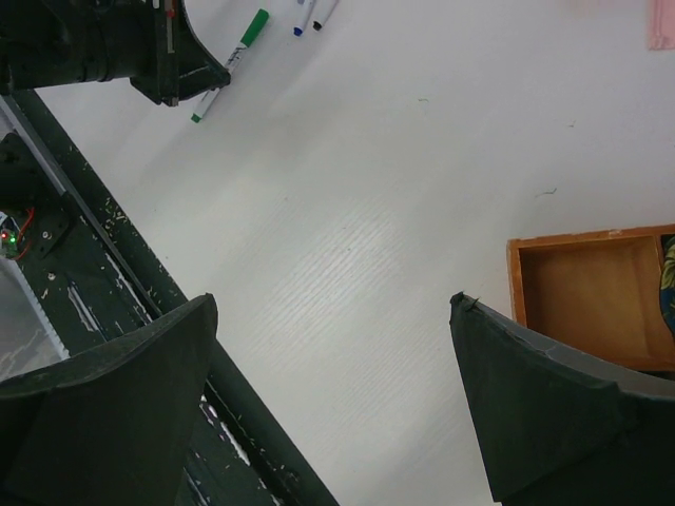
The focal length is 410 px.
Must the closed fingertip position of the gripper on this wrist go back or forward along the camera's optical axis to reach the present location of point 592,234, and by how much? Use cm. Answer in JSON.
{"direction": "forward", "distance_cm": 12.1}

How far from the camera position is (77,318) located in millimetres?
479

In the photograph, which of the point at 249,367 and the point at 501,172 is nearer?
the point at 501,172

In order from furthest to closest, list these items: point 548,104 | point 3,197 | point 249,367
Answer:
point 3,197
point 249,367
point 548,104

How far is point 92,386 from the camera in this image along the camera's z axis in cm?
7.3

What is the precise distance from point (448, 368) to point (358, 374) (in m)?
0.078

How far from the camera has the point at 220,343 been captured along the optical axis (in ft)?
1.355

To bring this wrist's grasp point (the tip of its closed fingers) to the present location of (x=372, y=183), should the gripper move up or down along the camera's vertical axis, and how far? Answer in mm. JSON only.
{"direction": "up", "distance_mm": 82}

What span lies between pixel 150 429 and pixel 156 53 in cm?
34.1

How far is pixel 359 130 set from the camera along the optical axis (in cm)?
39.3

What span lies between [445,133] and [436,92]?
0.041 m

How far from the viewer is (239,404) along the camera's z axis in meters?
0.400

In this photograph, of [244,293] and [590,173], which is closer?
[590,173]

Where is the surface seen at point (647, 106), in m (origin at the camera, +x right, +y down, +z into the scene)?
(0.237, -0.113, 0.312)

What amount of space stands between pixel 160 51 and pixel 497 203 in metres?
0.309

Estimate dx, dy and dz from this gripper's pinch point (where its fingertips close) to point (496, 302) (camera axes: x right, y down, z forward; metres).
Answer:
(0.129, 0.021, 0.180)

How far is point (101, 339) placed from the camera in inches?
18.18

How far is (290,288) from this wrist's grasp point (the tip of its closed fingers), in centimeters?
24.9

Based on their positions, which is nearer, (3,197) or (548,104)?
(548,104)

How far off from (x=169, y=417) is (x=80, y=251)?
1.550 ft

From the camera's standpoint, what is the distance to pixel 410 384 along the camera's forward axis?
13.54 inches

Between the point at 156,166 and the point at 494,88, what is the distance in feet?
1.211

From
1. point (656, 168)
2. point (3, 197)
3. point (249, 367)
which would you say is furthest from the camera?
point (3, 197)

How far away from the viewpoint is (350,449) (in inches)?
13.92

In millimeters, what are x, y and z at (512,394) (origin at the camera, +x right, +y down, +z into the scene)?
(42, 34, 98)

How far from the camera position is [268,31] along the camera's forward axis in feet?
1.466

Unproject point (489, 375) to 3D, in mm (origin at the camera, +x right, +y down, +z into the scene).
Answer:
(42, 33, 112)
